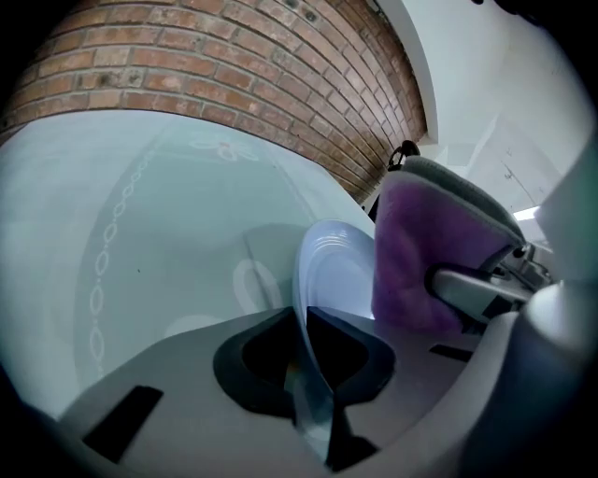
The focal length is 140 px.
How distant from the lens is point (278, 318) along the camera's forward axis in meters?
0.082

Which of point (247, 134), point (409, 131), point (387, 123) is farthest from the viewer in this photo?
point (409, 131)

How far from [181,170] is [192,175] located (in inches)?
0.68

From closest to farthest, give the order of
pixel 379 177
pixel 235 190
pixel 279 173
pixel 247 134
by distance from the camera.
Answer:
pixel 235 190 → pixel 279 173 → pixel 247 134 → pixel 379 177

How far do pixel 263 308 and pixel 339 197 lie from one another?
1.325ft

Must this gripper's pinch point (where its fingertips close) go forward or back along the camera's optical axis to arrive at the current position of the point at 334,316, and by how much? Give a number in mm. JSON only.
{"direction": "back", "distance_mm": 23}

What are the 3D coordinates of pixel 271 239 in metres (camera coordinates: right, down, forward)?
(-0.032, 0.002, 0.158)

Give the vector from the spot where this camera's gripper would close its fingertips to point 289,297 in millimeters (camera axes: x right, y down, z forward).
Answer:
(-17, 2, 15)

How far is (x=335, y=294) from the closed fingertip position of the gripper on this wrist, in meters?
0.048

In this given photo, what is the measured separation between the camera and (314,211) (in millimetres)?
262

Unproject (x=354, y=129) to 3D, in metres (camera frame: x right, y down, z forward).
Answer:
(0.257, -0.506, 0.535)

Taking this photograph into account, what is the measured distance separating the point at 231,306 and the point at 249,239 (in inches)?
2.74

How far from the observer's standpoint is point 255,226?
0.157 m

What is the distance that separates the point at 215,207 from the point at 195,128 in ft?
0.936

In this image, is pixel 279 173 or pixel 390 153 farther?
pixel 390 153

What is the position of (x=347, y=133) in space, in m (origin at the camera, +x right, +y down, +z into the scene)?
(0.219, -0.483, 0.541)

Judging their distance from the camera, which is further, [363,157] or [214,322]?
[363,157]

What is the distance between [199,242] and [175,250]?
0.022 metres

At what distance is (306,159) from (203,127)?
404mm

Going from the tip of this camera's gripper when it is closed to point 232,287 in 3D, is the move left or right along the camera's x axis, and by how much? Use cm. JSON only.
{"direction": "left", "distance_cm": 6.1}

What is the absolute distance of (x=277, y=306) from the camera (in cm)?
11.1

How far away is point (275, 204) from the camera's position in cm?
20.6

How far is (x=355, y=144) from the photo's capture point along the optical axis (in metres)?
0.611

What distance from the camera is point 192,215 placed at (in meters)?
0.118

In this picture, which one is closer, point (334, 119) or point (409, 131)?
point (334, 119)

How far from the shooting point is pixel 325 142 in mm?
545

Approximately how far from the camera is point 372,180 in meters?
0.939
